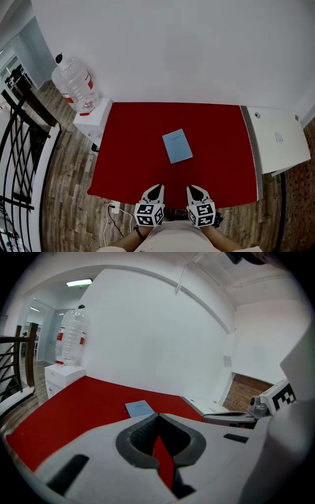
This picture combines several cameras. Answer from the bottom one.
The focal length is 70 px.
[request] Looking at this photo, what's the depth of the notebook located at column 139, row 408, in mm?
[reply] About 454mm.
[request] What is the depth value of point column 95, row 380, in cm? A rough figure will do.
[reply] About 59cm.
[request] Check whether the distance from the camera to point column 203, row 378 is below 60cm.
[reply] No.
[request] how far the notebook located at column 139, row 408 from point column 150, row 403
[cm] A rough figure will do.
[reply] About 16cm.
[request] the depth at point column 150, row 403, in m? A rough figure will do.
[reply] About 0.60m.
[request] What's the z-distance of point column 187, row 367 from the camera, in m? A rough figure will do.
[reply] About 0.90m.
